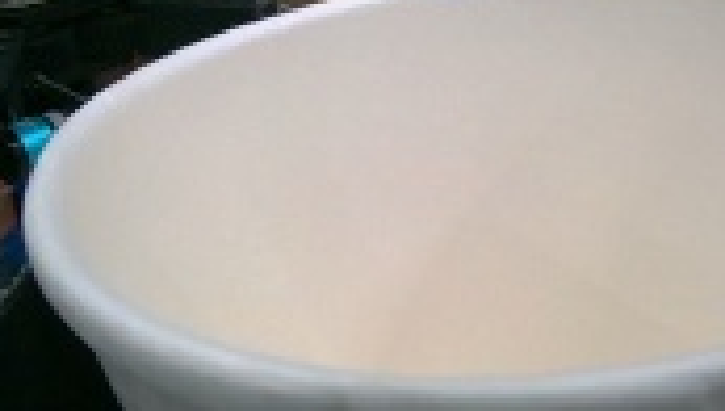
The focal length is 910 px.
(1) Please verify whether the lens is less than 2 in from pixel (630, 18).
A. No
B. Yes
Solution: A.
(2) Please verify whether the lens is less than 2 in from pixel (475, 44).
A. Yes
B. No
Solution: B.
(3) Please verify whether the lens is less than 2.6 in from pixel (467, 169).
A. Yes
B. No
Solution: B.
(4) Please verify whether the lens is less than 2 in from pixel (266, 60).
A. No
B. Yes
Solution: A.
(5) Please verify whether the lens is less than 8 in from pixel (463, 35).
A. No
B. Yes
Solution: B.
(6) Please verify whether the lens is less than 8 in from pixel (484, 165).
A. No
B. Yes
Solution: B.
